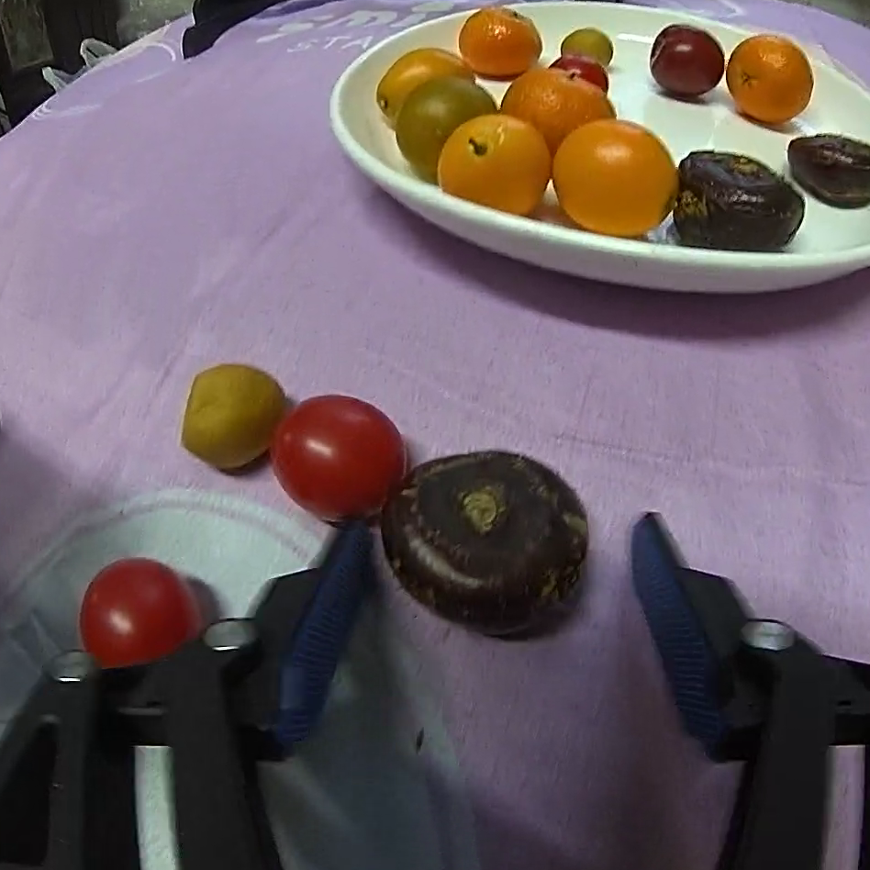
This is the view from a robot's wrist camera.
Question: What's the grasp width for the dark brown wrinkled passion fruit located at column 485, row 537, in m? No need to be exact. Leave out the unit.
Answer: 0.04

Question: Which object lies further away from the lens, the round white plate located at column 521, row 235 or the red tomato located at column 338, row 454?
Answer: round white plate

